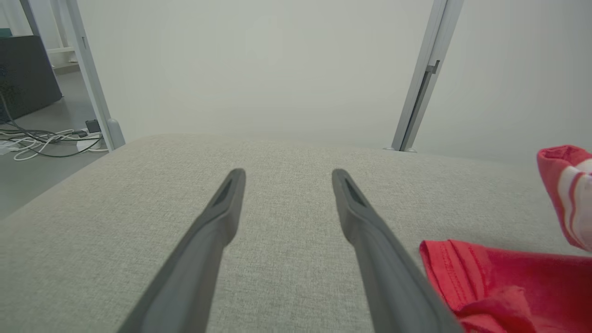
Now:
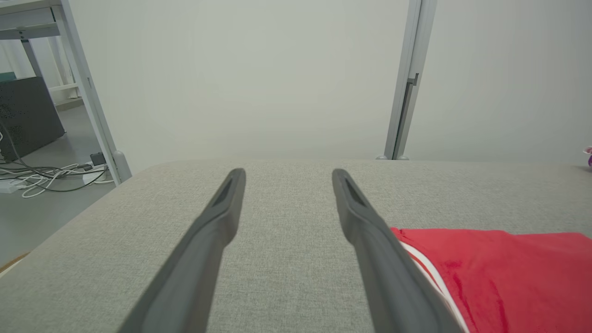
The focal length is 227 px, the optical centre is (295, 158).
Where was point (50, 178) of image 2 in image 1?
[43, 142]
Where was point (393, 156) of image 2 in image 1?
[401, 147]
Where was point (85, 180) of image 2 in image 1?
[79, 147]
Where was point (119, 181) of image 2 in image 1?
[112, 150]
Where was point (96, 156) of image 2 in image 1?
[91, 123]
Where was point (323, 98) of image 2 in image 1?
[333, 79]
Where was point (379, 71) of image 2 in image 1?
[397, 54]
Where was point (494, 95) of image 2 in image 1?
[516, 93]
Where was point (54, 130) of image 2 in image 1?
[51, 94]
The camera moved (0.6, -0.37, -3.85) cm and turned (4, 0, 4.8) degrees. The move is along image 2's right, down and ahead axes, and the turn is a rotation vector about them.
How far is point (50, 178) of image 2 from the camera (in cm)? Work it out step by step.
In image 1: (43, 142)
Lens distortion: too large to triangulate
Depth ≈ 120.6 cm
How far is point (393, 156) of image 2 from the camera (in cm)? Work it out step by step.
In image 1: (401, 147)
Lens distortion: small
Without the rotation = (401, 147) rotated by (-4, 0, -4.8) degrees = (400, 154)
Disparity in x = 400 − 393 = 7 px, too small to triangulate
Depth ≈ 78.8 cm
